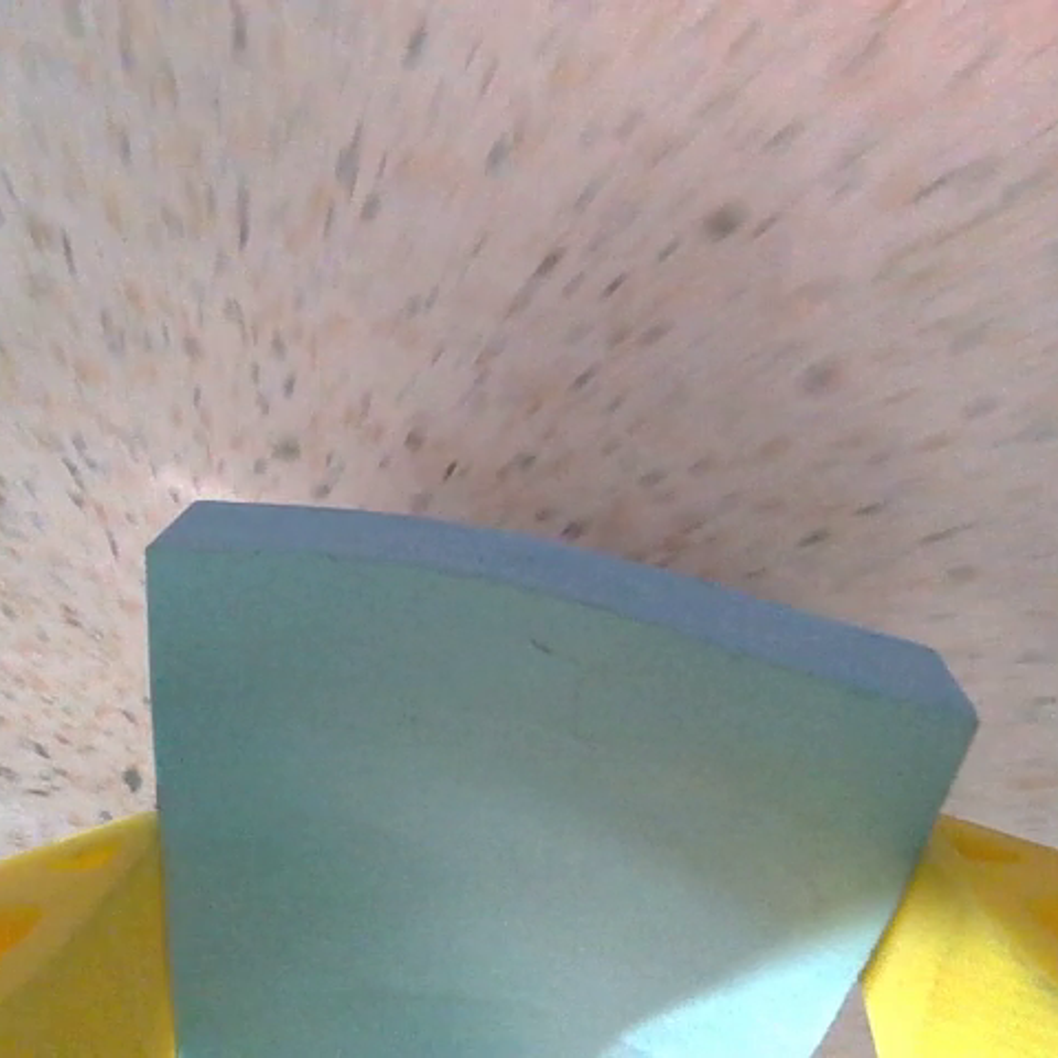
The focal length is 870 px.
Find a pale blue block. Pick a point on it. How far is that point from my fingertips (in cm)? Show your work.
Where the fingertips would meet: at (525, 858), depth ≈ 9.3 cm
Pale blue block: at (505, 794), depth ≈ 8.6 cm
Ahead = object depth − fingertip depth = 8.6 − 9.3 = -0.7 cm
Right of the fingertips ≈ -0.2 cm
Down from the fingertips ≈ -0.9 cm
Straight-line distance = √(ahead² + right² + down²) = √((-0.7)² + (-0.2)² + (-0.9)²) = 1.2 cm
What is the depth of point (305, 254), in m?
0.122
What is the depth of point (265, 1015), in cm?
9.5
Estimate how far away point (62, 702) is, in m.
0.155
